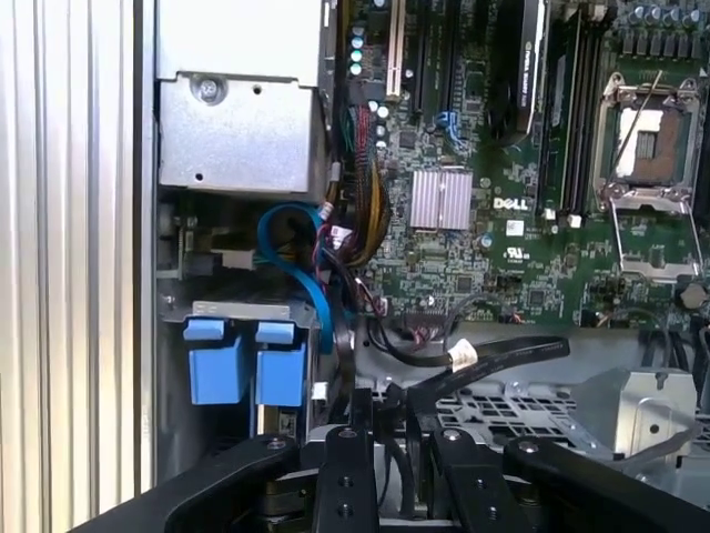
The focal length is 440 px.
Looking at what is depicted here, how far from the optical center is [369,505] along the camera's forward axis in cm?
8.3

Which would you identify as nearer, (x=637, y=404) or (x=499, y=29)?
(x=637, y=404)

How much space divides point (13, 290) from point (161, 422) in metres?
0.232

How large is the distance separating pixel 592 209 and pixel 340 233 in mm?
197

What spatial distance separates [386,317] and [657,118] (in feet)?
0.822

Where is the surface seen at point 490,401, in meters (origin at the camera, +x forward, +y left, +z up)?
(0.344, -0.106, -0.102)

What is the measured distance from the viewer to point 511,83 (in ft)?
0.861

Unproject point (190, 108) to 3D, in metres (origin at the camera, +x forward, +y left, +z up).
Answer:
(0.179, 0.068, 0.067)

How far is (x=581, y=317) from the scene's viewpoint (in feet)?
1.127

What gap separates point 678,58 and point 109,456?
0.545 meters

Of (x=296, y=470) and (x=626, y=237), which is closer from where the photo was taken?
(x=296, y=470)

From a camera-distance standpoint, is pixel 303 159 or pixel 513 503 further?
pixel 303 159

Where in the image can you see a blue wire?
(265,234)

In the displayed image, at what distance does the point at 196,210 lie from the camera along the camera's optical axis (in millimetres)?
216

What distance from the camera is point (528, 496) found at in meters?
0.103

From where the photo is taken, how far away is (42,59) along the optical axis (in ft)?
1.078

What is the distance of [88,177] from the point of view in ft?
1.113

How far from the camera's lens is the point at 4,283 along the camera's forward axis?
0.345m
